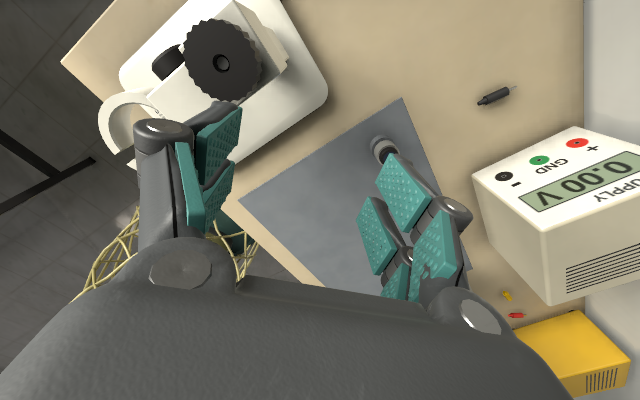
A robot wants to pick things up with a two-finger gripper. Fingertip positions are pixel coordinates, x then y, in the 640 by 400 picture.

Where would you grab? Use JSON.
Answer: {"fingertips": [[492, 82], [497, 104]]}

